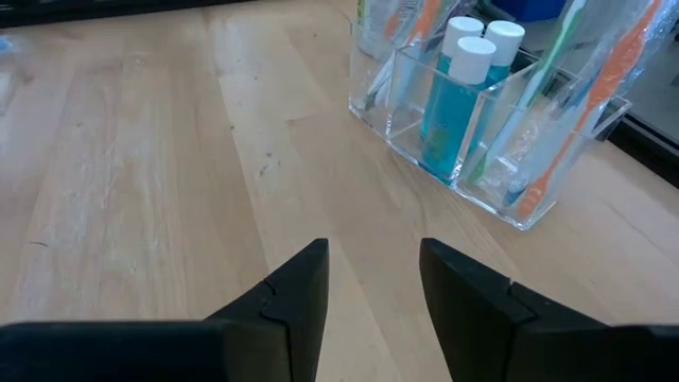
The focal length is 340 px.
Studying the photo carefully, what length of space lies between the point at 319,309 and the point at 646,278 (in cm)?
22.6

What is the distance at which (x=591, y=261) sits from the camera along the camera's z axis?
8.42 inches

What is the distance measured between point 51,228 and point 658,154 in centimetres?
44.3

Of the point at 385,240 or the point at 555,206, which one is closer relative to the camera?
the point at 385,240

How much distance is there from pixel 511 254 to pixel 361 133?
0.152 meters

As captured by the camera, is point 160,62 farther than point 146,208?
Yes

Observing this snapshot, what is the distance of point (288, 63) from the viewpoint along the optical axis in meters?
0.382

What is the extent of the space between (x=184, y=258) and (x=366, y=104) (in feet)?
0.625

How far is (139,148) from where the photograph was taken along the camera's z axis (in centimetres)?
28.0

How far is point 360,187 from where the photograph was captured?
25.5 centimetres

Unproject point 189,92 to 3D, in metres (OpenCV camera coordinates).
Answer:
(-0.150, -0.099, 0.338)

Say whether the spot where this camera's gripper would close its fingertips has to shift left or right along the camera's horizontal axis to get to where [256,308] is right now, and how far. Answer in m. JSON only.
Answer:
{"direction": "left", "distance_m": 0.026}

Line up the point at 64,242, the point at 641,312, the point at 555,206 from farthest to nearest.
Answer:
the point at 555,206 > the point at 64,242 > the point at 641,312

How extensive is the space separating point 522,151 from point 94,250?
274mm

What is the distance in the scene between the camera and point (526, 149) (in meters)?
0.211

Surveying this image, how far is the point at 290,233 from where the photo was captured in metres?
0.225

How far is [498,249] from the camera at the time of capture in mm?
219

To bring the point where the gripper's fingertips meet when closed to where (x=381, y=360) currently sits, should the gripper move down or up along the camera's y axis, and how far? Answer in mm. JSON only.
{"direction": "down", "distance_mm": 66}

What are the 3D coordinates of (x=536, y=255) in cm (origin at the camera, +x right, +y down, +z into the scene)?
(12.3, 3.9, 21.6)

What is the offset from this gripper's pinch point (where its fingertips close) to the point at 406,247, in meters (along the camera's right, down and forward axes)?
(0.031, 0.016, 0.110)

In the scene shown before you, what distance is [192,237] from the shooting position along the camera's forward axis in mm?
222

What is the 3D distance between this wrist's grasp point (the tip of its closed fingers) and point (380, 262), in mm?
106

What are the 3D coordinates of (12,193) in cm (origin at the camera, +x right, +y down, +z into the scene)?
(-23.5, 0.0, 24.4)

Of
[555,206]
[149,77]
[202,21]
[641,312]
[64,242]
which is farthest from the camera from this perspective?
[202,21]

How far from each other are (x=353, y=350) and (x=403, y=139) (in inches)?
6.59

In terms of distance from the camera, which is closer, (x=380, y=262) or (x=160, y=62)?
(x=380, y=262)

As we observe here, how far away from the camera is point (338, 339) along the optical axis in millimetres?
180
